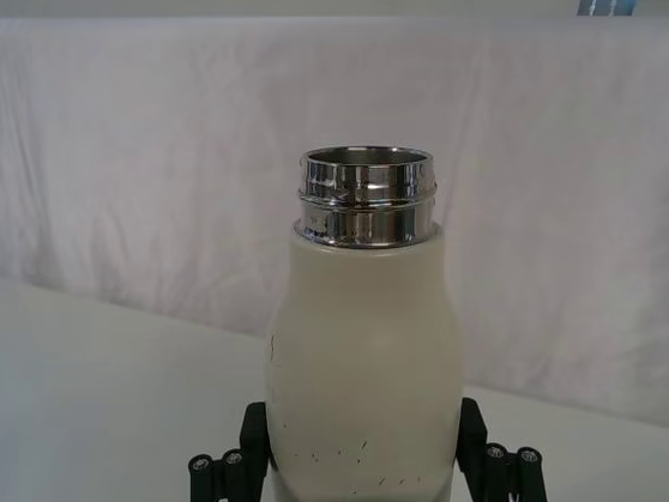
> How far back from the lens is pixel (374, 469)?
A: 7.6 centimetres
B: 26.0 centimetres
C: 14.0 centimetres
C: 14.0 centimetres
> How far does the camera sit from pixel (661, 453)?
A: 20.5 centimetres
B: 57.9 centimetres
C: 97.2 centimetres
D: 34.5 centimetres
D: 34.5 centimetres
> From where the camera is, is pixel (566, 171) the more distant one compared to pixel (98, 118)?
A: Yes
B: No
B: No
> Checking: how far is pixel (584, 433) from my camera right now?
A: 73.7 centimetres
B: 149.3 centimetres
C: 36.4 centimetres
C: 36.4 centimetres
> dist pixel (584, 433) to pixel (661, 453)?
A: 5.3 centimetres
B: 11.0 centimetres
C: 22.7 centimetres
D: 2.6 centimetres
A: 5.3 centimetres
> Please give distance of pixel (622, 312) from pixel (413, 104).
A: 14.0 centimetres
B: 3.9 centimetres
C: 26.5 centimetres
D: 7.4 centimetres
C: 26.5 centimetres
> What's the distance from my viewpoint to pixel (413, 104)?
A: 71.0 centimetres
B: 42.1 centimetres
B: 42.1 centimetres
